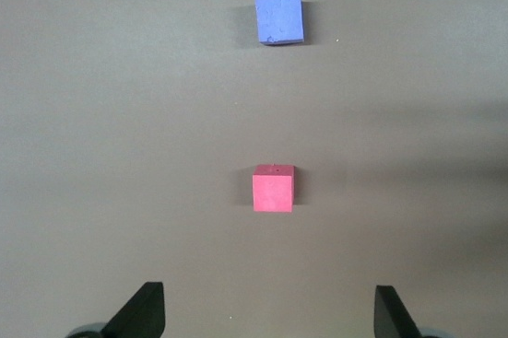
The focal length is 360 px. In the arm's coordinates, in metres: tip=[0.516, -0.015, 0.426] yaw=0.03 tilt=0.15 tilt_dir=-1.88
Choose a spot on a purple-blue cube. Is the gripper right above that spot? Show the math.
Purple-blue cube: at (280, 26)
Going straight down, the gripper lands at: (299, 147)
Error right in the image: about -0.019 m
Error up in the image: about 0.178 m
Image right, in the arm's axes = (cos(yaw), sin(yaw)) = (cos(0.03), sin(0.03)) = (1.000, 0.030)
Image up, in the arm's axes = (-sin(yaw), cos(yaw)) = (-0.030, 1.000)
Move = error right * image right + error up * image up = -0.019 * (1.000, 0.030) + 0.178 * (-0.030, 1.000) = (-0.024, 0.177) m
New position = tip + move = (0.516, -0.015) + (-0.024, 0.177) = (0.492, 0.162) m
Distance to move = sqrt((-0.024)^2 + 0.177^2) = 0.179 m
Lined up (within 0.02 m)? 0.179 >= 0.02, so no
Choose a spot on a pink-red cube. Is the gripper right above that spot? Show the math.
Pink-red cube: at (272, 180)
Going straight down, the gripper lands at: (299, 147)
Error right in the image: about -0.039 m
Error up in the image: about -0.039 m
Image right, in the arm's axes = (cos(yaw), sin(yaw)) = (cos(0.03), sin(0.03)) = (1.000, 0.030)
Image up, in the arm's axes = (-sin(yaw), cos(yaw)) = (-0.030, 1.000)
Move = error right * image right + error up * image up = -0.039 * (1.000, 0.030) + (-0.039) * (-0.030, 1.000) = (-0.038, -0.040) m
New position = tip + move = (0.516, -0.015) + (-0.038, -0.040) = (0.478, -0.055) m
Distance to move = sqrt((-0.038)^2 + (-0.040)^2) = 0.055 m
Lined up (within 0.02 m)? 0.055 >= 0.02, so no
